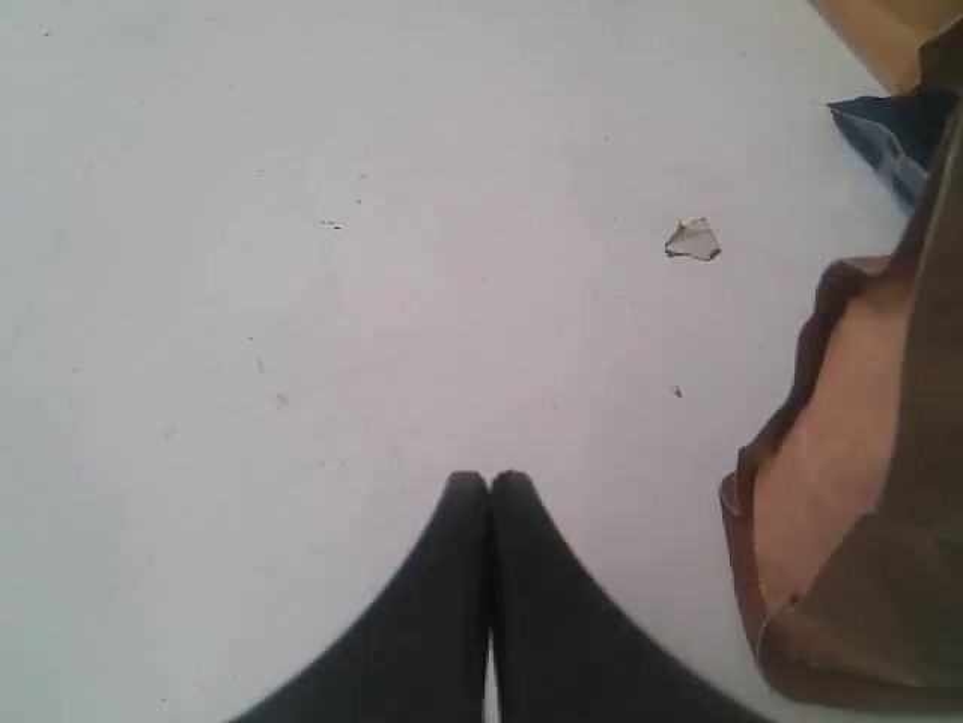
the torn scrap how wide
around 0.02 m
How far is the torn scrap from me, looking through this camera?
around 0.29 m
